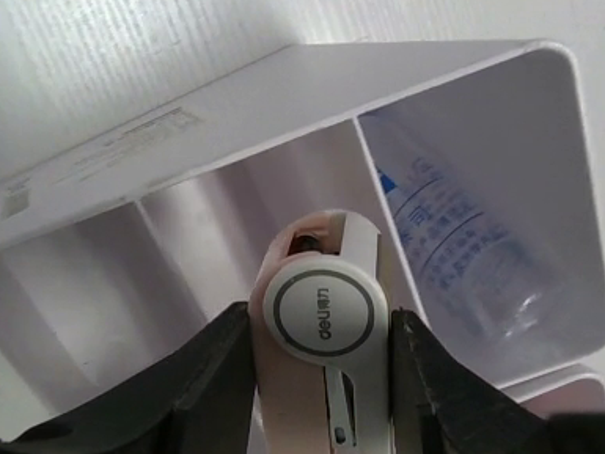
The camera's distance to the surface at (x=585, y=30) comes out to 31.6 centimeters.
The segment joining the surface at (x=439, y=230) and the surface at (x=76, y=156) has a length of 12.1 centimeters.
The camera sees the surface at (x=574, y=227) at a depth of 16.3 centimeters.
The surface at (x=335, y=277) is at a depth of 12.3 centimeters.
